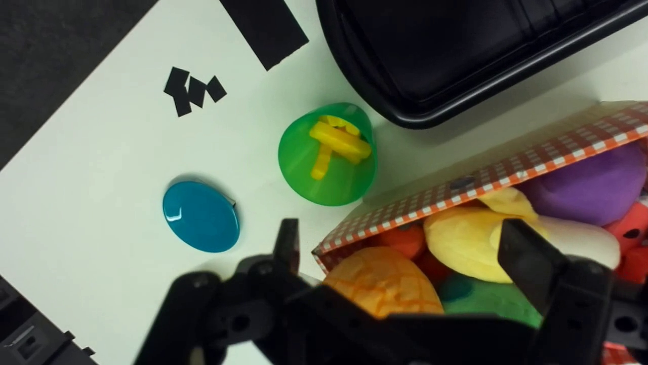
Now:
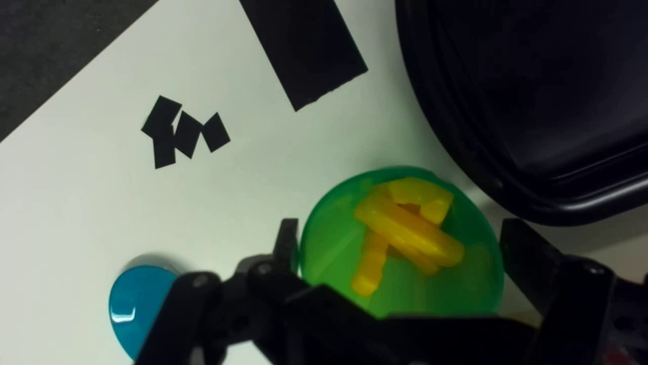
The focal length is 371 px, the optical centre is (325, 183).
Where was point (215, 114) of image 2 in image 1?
[214, 77]
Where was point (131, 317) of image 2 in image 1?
[179, 217]
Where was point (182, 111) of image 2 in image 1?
[190, 76]
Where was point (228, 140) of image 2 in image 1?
[225, 93]
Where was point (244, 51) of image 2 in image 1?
[227, 33]
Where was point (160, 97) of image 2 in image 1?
[173, 68]
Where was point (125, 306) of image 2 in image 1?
[174, 210]
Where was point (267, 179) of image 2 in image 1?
[255, 116]
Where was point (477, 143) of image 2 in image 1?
[371, 88]
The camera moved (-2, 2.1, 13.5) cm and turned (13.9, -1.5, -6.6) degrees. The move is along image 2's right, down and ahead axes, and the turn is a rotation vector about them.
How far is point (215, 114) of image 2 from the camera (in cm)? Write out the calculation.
Match in image 1: (214, 77)
Lens distortion: small
Without the rotation = (214, 77) rotated by (-13.9, 1.5, 6.6) degrees = (236, 159)
Parallax in y = 159 − 114 = 45 px
Pixels from centre = 159 − 183 = -24 px
Depth = (focal length × move down − pixels from centre × move ahead) / parallax = (371 × 2.1 − (-24) × 13.5) / 45 = (779.1 − (-324)) / 45 = 1103.1 / 45 = 24.5 cm
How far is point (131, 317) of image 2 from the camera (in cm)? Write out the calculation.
Match in image 1: (179, 217)
Lens distortion: small
Without the rotation = (179, 217) rotated by (-13.9, 1.5, 6.6) degrees = (175, 293)
Parallax in x = 175 − 131 = 44 px
Pixels from centre = 175 − 325 = -150 px
Depth = (focal length × move right − pixels from centre × move ahead) / parallax = (371 × (-2) − (-150) × 13.5) / 44 = (-742 − (-2025)) / 44 = 1283 / 44 = 29.2 cm
